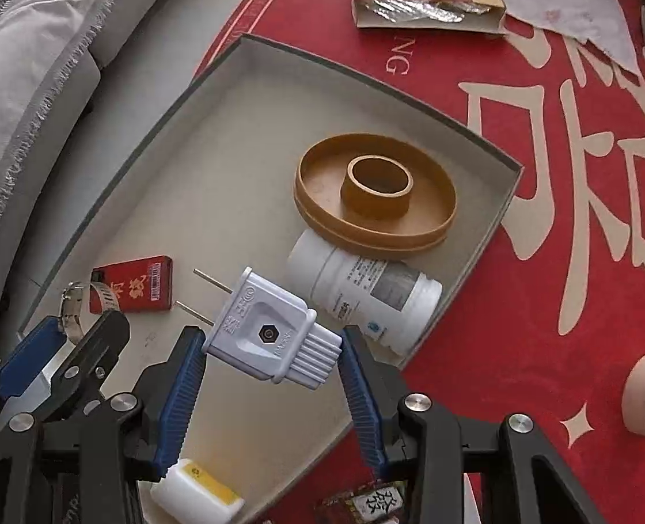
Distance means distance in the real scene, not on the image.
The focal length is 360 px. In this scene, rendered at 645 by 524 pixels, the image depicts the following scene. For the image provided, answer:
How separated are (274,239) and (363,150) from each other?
74mm

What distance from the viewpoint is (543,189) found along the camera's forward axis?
19.0 centimetres

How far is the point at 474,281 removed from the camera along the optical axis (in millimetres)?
187

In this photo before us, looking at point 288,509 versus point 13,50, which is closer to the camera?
point 288,509

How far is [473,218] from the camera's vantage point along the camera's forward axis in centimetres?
18.9

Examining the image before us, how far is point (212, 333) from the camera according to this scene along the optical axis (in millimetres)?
105

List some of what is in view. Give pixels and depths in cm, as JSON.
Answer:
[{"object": "white plug", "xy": [271, 337], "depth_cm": 11.1}, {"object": "jar", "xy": [363, 291], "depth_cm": 15.3}, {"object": "red mat", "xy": [556, 311], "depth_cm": 17.4}]

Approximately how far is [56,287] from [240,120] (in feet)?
0.606

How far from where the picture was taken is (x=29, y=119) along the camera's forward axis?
1.714 ft

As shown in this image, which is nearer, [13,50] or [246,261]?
[246,261]

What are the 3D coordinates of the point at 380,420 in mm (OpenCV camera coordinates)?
(14, 37, 77)

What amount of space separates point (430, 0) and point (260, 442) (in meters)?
0.325

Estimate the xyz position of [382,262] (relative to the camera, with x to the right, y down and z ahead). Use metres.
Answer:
(0.027, 0.001, 0.158)

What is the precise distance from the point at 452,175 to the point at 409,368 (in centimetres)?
11.1

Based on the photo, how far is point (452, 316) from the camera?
185mm

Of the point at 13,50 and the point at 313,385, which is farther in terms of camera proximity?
the point at 13,50

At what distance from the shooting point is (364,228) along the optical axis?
0.497ft

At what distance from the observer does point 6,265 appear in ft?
2.022
